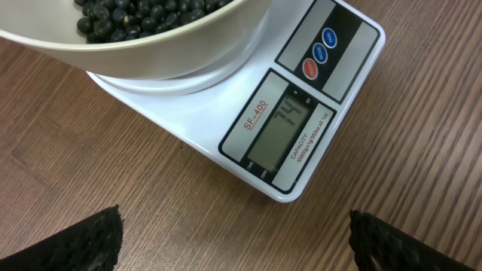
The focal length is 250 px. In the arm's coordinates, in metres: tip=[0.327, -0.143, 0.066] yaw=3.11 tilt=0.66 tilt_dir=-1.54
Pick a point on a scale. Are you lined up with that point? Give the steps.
Scale: at (260, 120)
Going straight down, the gripper lands at: (244, 207)
Gap right in the picture ~ 0.010 m
Gap up in the picture ~ 0.057 m
Picture right, in the arm's axes = (cos(yaw), sin(yaw)) = (cos(3.11), sin(3.11)) = (-1.000, 0.032)
Picture up, in the arm's axes = (-sin(yaw), cos(yaw)) = (-0.032, -1.000)
Move = gap right * picture right + gap up * picture up = 0.010 * (-1.000, 0.032) + 0.057 * (-0.032, -1.000) = (-0.012, -0.057) m
New position = tip + move = (0.327, -0.143) + (-0.012, -0.057) = (0.315, -0.200) m
Distance to move = sqrt((-0.012)**2 + (-0.057)**2) = 0.058 m
Lined up (within 0.02 m)? 0.058 >= 0.02, so no
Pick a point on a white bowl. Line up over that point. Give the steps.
White bowl: at (164, 56)
Going straight down, the gripper lands at: (244, 207)
Gap right in the picture ~ -0.029 m
Gap up in the picture ~ 0.063 m
Picture right, in the arm's axes = (cos(yaw), sin(yaw)) = (cos(3.11), sin(3.11)) = (-1.000, 0.032)
Picture up, in the arm's axes = (-sin(yaw), cos(yaw)) = (-0.032, -1.000)
Move = gap right * picture right + gap up * picture up = -0.029 * (-1.000, 0.032) + 0.063 * (-0.032, -1.000) = (0.027, -0.064) m
New position = tip + move = (0.327, -0.143) + (0.027, -0.064) = (0.354, -0.207) m
Distance to move = sqrt(0.027**2 + (-0.064)**2) = 0.069 m
Already lined up (within 0.02 m)? 0.069 >= 0.02, so no
